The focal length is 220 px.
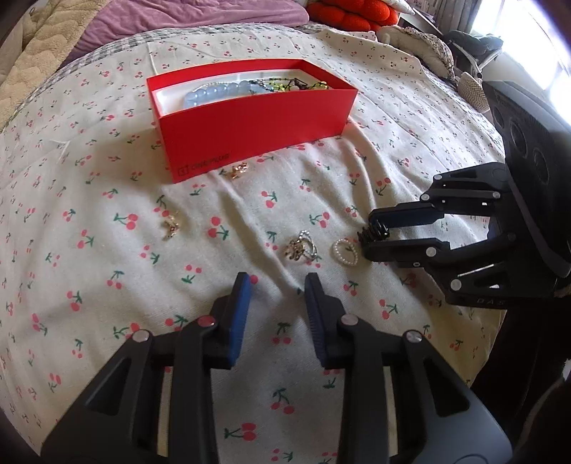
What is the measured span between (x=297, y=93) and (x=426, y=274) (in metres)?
0.173

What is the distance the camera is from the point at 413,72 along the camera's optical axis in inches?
14.47

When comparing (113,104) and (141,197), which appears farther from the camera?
(113,104)

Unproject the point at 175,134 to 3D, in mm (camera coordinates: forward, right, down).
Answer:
(120, -63, -57)

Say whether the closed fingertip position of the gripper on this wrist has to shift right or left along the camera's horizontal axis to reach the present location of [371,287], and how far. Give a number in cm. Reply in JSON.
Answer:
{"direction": "right", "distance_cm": 6.5}

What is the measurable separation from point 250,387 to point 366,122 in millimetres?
296

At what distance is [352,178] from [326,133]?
0.058 m

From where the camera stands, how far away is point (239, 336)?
7.9 cm

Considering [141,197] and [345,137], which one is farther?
[345,137]

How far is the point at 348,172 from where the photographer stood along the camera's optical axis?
18.6cm

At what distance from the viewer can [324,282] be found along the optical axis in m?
0.133

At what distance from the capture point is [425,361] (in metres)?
0.052

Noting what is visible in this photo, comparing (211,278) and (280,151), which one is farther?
(280,151)

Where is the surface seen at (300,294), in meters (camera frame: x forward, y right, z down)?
(0.126, 0.015, 0.041)

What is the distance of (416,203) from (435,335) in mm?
103

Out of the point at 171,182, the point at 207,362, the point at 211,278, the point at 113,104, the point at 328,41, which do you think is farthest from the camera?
the point at 328,41

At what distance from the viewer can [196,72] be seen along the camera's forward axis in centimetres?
16.3

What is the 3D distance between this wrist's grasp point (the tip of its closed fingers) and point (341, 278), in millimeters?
43

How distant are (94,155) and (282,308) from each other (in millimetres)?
204

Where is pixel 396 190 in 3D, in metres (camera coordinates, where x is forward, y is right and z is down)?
(0.175, 0.108, -0.032)

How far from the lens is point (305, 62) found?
0.207m

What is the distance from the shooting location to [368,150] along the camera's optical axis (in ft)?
0.653

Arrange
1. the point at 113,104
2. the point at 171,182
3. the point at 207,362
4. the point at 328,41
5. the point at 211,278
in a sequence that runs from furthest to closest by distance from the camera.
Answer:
1. the point at 328,41
2. the point at 113,104
3. the point at 171,182
4. the point at 211,278
5. the point at 207,362

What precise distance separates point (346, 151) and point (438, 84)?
0.560m

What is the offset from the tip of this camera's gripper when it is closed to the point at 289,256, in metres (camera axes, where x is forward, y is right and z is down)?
(0.009, 0.009, -0.015)

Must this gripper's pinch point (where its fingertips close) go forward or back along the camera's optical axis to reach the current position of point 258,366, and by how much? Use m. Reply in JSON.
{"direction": "back", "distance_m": 0.032}

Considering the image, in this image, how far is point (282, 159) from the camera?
180mm
